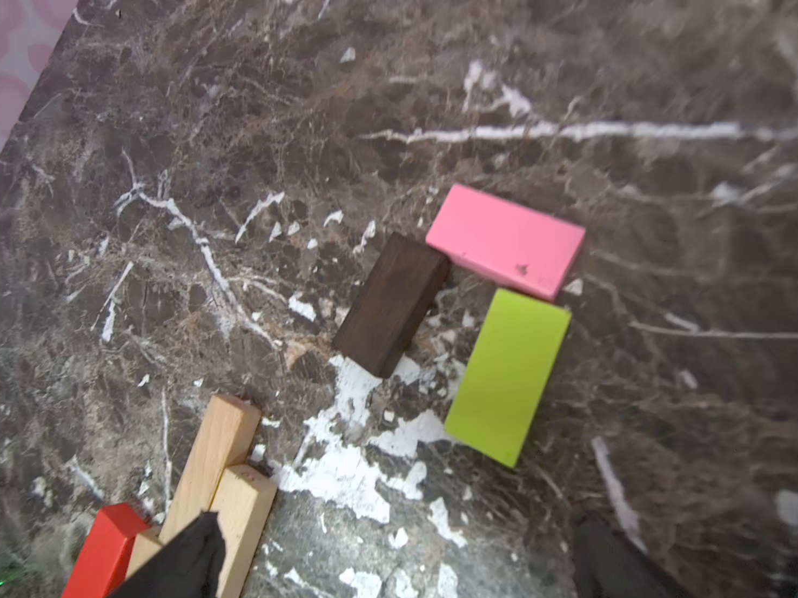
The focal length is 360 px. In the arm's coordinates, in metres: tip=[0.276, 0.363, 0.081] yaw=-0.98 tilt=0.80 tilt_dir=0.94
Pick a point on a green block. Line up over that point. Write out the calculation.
Green block: pixel (527, 325)
Spot straight below the gripper: (450, 495)
Error right in the image ≈ 0.037 m
Error up in the image ≈ 0.062 m
Image right, in the arm's axes = (cos(yaw), sin(yaw)) = (cos(-0.98), sin(-0.98)) = (0.557, -0.830)
Image up, in the arm's axes = (-sin(yaw), cos(yaw)) = (0.830, 0.557)
Move = error right × image right + error up × image up = 0.037 × (0.557, -0.830) + 0.062 × (0.830, 0.557) = (0.072, 0.004) m
Goal = tip + move = (0.276, 0.363) + (0.072, 0.004) = (0.348, 0.367) m
Distance to move = √(0.072² + 0.004²) = 0.072 m
Already lined up (within 0.02 m)? 0.072 ≥ 0.02, so no
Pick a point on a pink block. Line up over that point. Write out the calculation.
Pink block: pixel (502, 239)
Spot straight below the gripper: (450, 495)
Error right in the image ≈ 0.031 m
Error up in the image ≈ 0.098 m
Image right, in the arm's axes = (cos(yaw), sin(yaw)) = (cos(-0.98), sin(-0.98)) = (0.557, -0.830)
Image up, in the arm's axes = (-sin(yaw), cos(yaw)) = (0.830, 0.557)
Move = error right × image right + error up × image up = 0.031 × (0.557, -0.830) + 0.098 × (0.830, 0.557) = (0.099, 0.029) m
Goal = tip + move = (0.276, 0.363) + (0.099, 0.029) = (0.375, 0.392) m
Distance to move = √(0.099² + 0.029²) = 0.103 m
Already lined up (within 0.02 m)? 0.103 ≥ 0.02, so no
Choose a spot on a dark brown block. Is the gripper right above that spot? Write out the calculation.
Dark brown block: pixel (408, 273)
Spot straight below the gripper: (450, 495)
Error right in the image ≈ -0.011 m
Error up in the image ≈ 0.089 m
Image right, in the arm's axes = (cos(yaw), sin(yaw)) = (cos(-0.98), sin(-0.98)) = (0.557, -0.830)
Image up, in the arm's axes = (-sin(yaw), cos(yaw)) = (0.830, 0.557)
Move = error right × image right + error up × image up = -0.011 × (0.557, -0.830) + 0.089 × (0.830, 0.557) = (0.068, 0.059) m
Goal = tip + move = (0.276, 0.363) + (0.068, 0.059) = (0.344, 0.422) m
Distance to move = √(0.068² + 0.059²) = 0.090 m
Lined up (within 0.02 m)? 0.090 ≥ 0.02, so no
